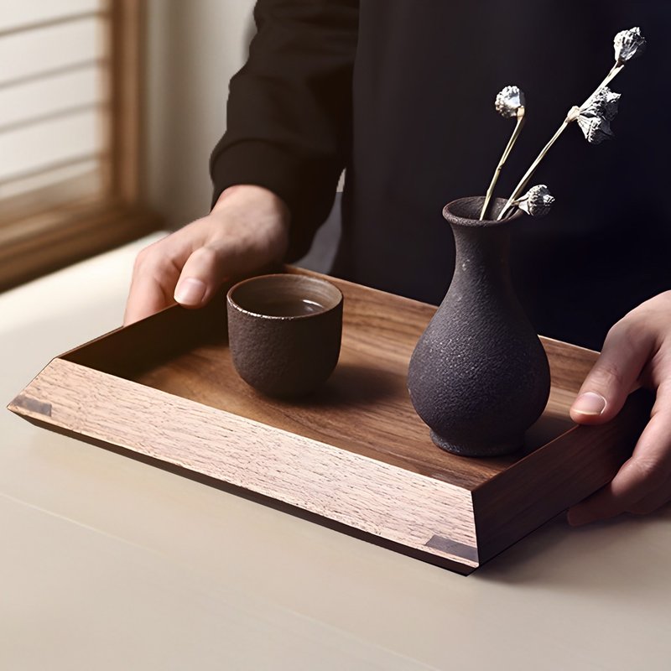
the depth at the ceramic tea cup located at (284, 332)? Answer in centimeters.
It's about 93.2 centimeters away.

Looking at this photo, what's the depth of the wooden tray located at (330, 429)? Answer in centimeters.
93.6 centimeters.

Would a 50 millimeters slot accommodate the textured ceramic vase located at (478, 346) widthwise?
No.

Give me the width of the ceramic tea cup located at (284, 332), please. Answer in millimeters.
Around 68 millimeters, I'd say.

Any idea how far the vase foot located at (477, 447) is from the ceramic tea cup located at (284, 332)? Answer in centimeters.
Just about 13.3 centimeters.

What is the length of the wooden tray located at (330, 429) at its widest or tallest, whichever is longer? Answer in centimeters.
Probably 32.8 centimeters.

